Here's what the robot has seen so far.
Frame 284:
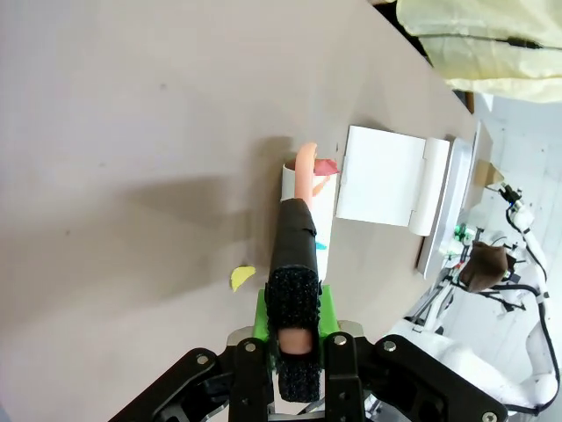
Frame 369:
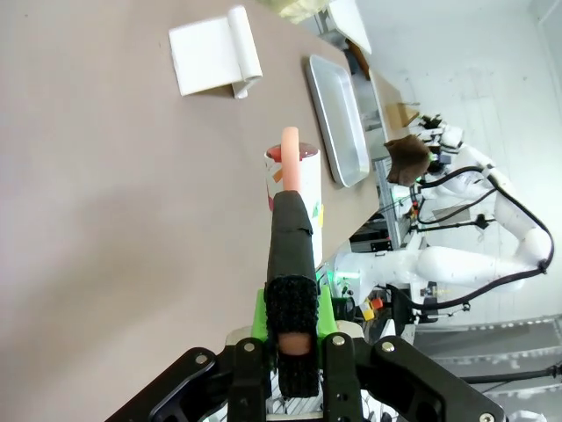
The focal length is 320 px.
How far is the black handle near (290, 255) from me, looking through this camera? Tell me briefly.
I'd estimate 5.2 in.
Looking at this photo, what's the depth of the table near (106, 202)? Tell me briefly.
Around 11.3 in.
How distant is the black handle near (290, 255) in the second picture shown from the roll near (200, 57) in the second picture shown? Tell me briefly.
About 14.3 in, straight-line.
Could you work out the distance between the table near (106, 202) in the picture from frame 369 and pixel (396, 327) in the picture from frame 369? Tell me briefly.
Somewhere around 54.7 in.
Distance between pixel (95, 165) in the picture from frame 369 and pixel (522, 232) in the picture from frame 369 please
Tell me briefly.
Around 43.0 in, point to point.
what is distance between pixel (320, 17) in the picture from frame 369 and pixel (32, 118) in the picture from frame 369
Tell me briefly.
Best guess: 61.0 in.
